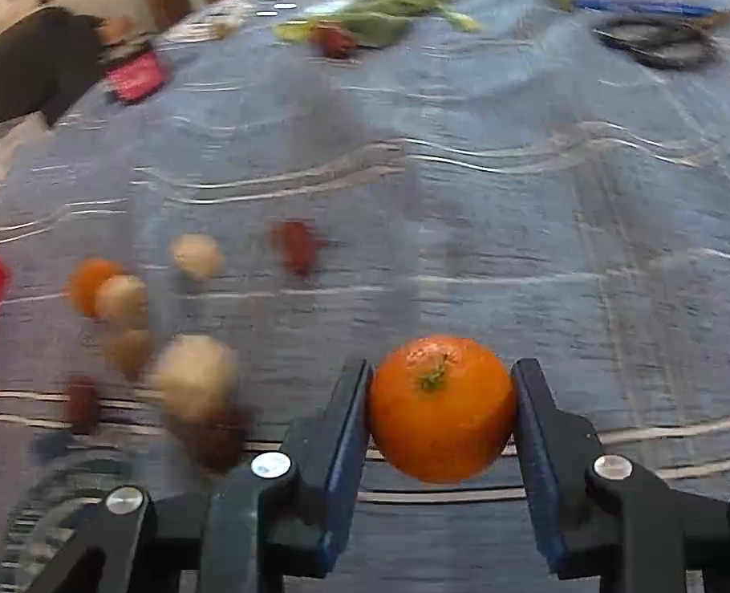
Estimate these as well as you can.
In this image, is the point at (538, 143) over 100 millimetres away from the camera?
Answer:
Yes
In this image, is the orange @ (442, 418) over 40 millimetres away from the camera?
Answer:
Yes
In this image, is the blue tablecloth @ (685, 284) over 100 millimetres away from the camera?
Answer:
Yes
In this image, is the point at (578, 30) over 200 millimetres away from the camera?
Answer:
Yes
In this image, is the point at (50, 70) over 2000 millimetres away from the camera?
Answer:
No
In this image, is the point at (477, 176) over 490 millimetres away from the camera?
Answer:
No
